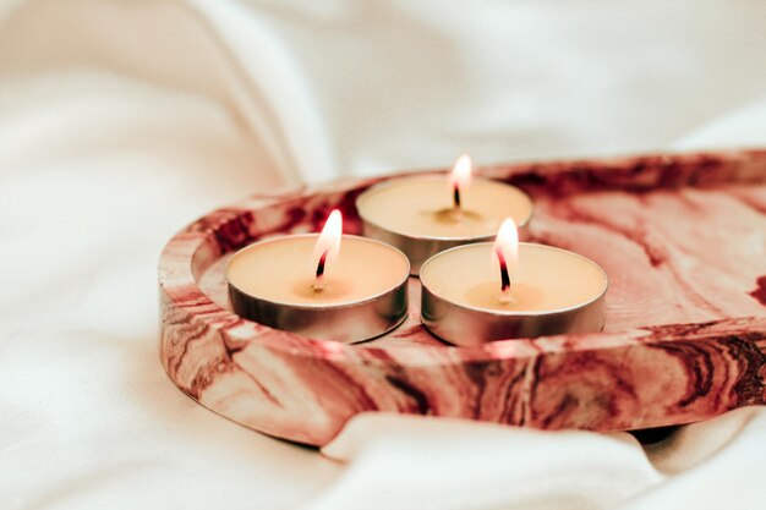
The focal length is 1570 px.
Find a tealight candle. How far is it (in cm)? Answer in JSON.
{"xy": [322, 284], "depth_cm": 32.9}
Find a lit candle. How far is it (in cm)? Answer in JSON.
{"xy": [510, 290], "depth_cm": 32.8}
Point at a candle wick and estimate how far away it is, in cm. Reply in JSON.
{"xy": [504, 279], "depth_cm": 32.1}
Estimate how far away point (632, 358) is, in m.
0.30
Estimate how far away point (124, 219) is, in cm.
42.2
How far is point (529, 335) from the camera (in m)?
0.31
